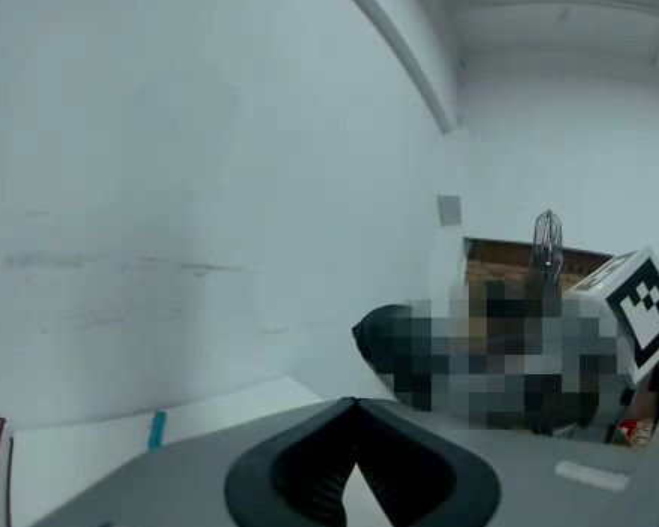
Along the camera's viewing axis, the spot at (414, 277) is 44.9 in out.
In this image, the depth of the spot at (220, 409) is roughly 15.1 in.
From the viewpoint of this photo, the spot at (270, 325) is 20.8 in away.
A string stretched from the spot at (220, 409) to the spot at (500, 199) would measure 66.6 in.
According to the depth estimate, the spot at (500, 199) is 47.1 in from the camera.
